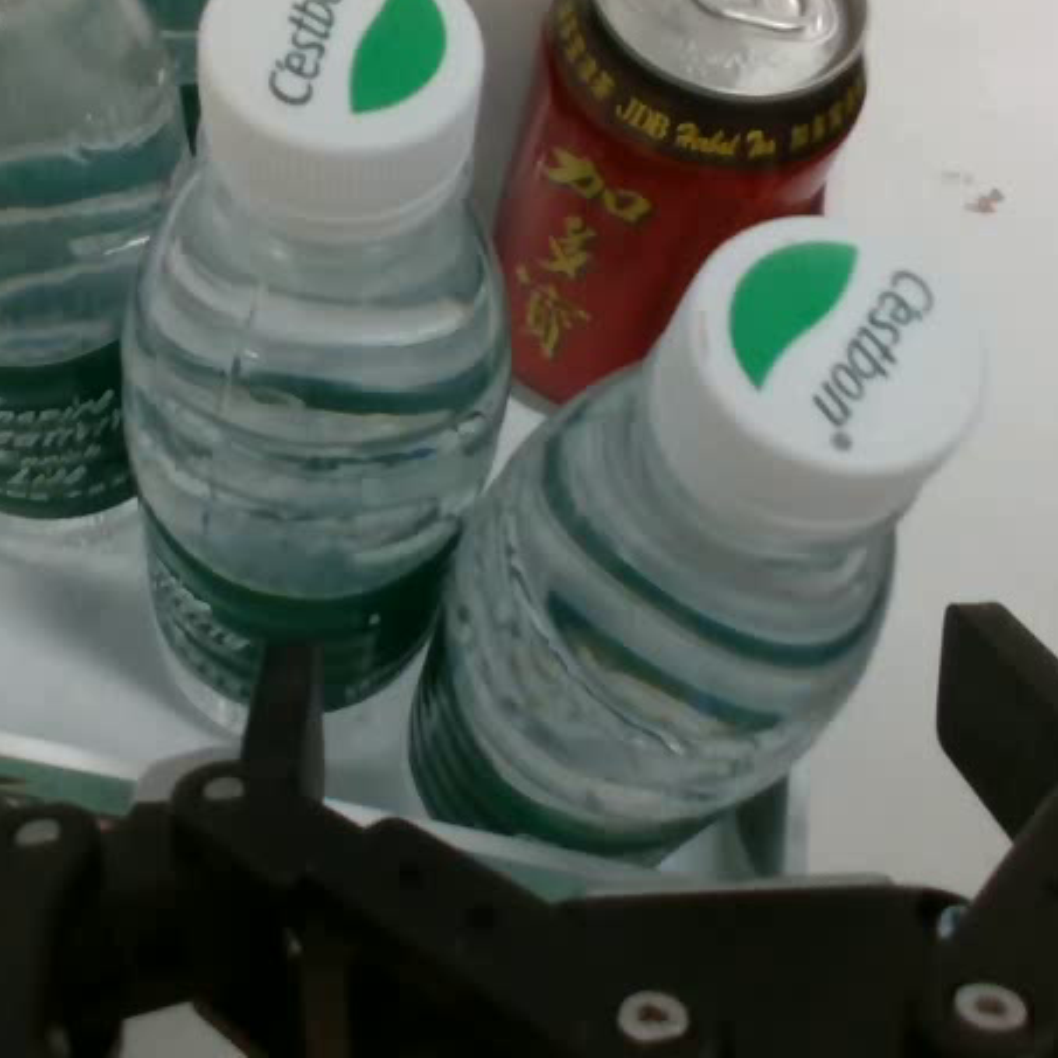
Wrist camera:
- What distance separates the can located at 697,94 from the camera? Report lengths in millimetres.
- About 259 millimetres
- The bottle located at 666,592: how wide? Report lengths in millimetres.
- About 52 millimetres
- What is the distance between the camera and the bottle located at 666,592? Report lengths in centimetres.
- About 17.0 centimetres
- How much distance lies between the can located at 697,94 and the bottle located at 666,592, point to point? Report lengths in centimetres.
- About 12.5 centimetres
